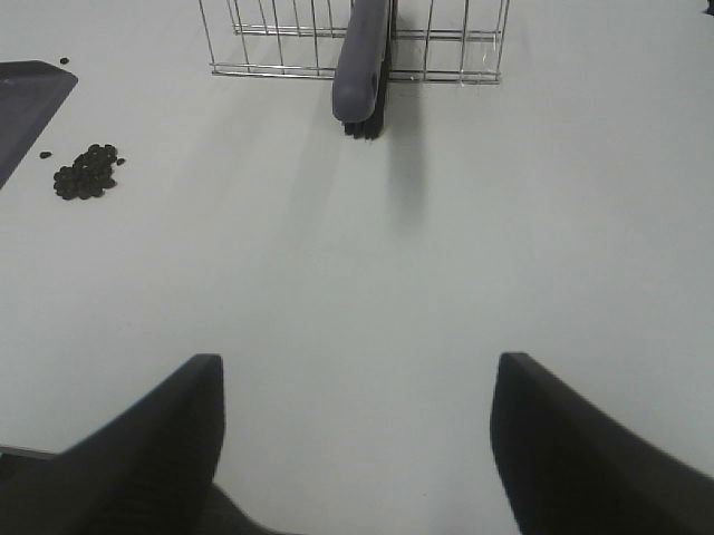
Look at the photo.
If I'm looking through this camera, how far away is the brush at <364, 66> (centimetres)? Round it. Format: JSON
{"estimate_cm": 35}
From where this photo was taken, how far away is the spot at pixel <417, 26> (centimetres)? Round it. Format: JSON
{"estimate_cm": 64}
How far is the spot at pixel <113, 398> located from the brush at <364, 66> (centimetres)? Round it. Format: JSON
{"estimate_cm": 27}
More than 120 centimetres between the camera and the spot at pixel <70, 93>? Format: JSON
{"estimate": false}
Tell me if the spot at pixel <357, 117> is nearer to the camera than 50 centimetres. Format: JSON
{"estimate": true}
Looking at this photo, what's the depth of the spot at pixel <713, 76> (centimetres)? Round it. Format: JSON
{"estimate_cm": 56}
